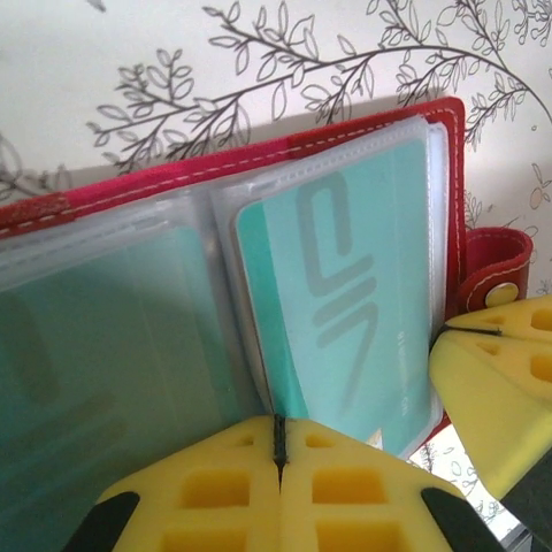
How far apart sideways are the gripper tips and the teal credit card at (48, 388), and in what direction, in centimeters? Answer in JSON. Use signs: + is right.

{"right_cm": -3.4}

